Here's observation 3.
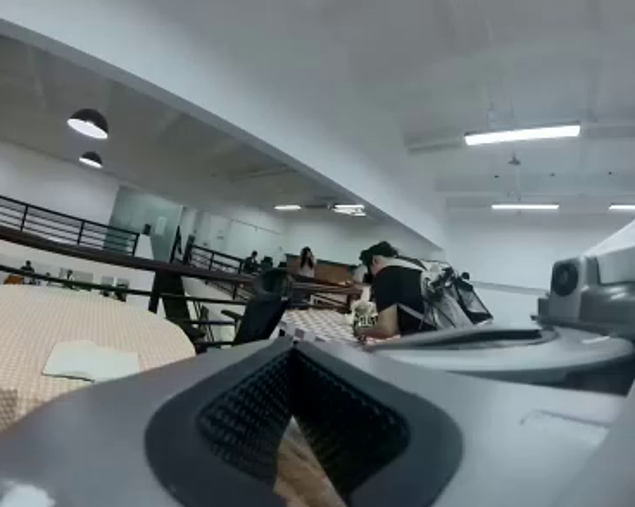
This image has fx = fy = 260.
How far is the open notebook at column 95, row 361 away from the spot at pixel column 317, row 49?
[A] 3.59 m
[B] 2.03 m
A

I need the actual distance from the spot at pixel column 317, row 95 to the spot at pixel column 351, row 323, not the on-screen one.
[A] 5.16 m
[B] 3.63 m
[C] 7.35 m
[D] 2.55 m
D

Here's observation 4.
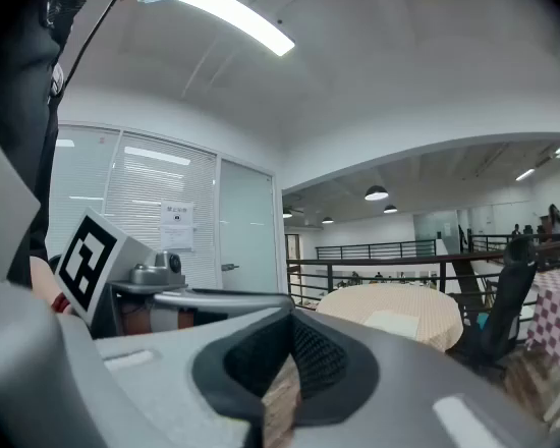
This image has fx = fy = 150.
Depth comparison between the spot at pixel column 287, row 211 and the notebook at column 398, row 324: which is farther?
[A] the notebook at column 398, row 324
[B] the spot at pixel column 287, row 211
B

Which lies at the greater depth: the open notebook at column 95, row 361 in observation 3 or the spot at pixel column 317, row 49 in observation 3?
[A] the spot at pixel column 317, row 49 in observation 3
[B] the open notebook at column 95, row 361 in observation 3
A

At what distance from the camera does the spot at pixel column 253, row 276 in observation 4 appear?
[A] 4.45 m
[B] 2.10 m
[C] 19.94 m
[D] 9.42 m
B

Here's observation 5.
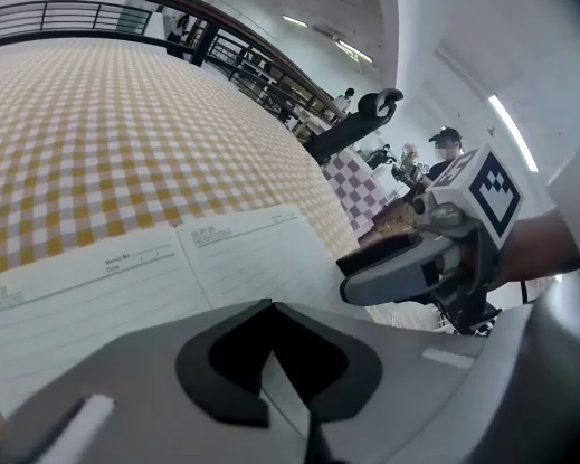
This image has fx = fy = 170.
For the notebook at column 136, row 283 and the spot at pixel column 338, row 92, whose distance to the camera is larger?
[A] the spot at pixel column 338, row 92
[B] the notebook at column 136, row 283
A

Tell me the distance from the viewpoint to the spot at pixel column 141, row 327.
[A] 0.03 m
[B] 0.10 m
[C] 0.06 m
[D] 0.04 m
C

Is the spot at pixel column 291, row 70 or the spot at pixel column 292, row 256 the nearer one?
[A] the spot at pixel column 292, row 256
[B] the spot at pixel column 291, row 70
A

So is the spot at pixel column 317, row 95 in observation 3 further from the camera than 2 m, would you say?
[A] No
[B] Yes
B

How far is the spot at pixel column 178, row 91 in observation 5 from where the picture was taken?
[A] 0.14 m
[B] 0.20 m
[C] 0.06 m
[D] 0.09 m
B

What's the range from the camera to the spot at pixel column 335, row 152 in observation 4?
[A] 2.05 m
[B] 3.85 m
A

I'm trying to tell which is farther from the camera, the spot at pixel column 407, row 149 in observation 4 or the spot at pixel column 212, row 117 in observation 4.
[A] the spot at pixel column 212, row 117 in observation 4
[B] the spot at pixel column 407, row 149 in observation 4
A

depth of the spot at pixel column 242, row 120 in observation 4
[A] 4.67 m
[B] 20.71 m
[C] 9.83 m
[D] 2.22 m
D

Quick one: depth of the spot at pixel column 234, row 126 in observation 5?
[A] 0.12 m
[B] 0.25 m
B

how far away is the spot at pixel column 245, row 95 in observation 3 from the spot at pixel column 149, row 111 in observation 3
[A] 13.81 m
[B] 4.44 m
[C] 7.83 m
B

